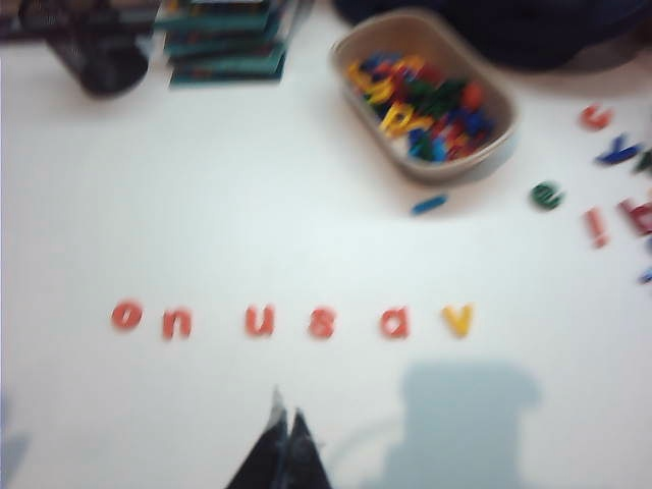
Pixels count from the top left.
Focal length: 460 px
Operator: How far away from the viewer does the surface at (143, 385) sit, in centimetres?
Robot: 36.9 cm
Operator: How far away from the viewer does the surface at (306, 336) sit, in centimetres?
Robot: 36.7 cm
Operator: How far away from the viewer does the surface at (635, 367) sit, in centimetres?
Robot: 32.3 cm
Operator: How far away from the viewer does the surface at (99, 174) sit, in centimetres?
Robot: 47.8 cm
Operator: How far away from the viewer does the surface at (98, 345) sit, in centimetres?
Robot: 39.1 cm
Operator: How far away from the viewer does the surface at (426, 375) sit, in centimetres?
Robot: 34.1 cm
